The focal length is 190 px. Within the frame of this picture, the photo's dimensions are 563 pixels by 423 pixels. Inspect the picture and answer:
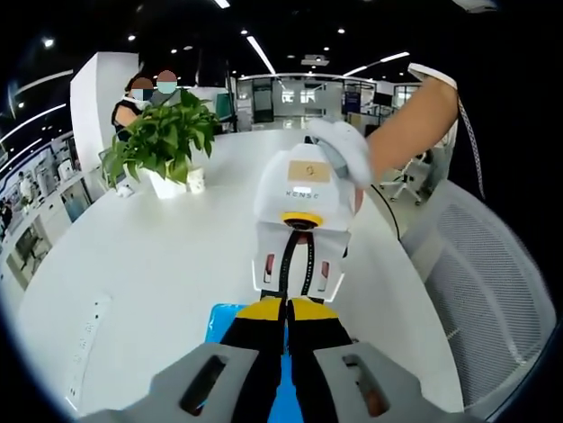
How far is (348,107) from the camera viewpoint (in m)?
4.996

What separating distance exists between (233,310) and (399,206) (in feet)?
6.803

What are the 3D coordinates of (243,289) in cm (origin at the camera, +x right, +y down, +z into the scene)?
(-5.9, 12.0, 27.2)

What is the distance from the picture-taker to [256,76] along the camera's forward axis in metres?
4.806

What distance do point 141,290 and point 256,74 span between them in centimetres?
641.7

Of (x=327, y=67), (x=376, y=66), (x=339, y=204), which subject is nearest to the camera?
(x=339, y=204)

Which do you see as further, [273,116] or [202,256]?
[273,116]

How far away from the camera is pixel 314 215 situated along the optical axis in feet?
0.375

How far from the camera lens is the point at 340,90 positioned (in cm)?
487.0

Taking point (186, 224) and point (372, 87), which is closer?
point (186, 224)

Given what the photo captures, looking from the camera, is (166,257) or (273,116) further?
(273,116)

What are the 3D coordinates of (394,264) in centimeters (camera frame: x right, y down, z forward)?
(20.5, 9.5, 29.2)

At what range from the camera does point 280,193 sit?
114 millimetres

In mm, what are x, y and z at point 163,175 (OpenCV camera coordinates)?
(-316, -98, 431)

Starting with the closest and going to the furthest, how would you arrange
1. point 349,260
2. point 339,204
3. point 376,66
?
point 339,204 → point 349,260 → point 376,66

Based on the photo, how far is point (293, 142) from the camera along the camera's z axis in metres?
1.089

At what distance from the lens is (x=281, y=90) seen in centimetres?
502.6

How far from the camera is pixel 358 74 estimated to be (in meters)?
4.447

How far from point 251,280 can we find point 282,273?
146mm

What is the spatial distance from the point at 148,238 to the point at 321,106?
601.9cm

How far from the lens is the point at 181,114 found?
1.470ft

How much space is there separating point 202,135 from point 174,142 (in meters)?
0.110

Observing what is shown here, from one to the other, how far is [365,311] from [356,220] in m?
0.225
